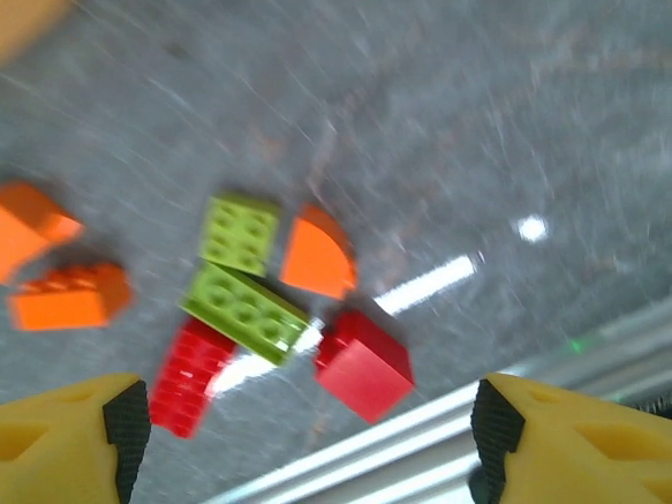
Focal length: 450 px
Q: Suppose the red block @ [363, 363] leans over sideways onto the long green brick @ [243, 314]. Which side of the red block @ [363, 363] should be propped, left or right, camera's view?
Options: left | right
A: left
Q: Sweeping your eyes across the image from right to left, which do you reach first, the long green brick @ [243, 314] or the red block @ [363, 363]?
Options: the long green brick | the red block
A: the red block
